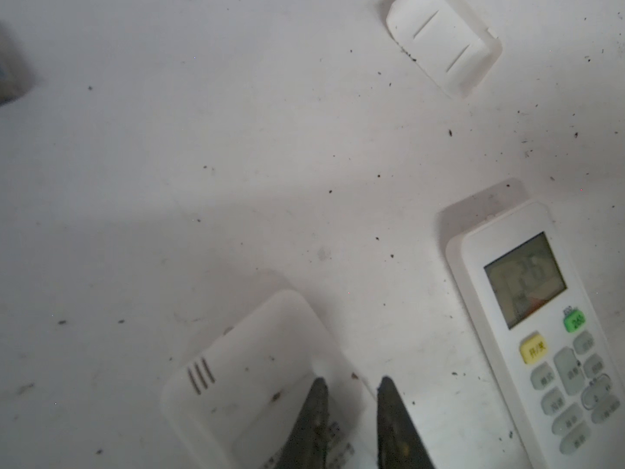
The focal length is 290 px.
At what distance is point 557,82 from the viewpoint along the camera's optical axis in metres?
0.148

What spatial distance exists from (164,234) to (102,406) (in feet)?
0.179

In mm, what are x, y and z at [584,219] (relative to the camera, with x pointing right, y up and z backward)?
(148, 7, -140)

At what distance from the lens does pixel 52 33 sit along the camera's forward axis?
11.7 cm

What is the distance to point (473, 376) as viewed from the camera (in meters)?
0.124

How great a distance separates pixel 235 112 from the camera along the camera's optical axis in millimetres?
122

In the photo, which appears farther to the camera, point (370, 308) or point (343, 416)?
point (370, 308)

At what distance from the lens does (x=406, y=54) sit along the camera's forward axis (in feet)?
0.447

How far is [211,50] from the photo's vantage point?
0.406 ft

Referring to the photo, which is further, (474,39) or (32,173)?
(474,39)

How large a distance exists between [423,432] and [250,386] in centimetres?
7.7

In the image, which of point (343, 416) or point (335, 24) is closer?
point (343, 416)

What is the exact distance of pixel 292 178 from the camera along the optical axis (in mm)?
122

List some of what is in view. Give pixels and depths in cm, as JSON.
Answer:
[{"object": "remote", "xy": [243, 366], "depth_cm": 9.6}]

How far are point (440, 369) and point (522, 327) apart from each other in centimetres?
3.8

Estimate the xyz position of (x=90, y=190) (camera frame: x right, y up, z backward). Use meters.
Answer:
(-0.076, 0.015, -0.113)

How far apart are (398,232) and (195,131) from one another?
0.090 metres

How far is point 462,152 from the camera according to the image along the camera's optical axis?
0.134 metres
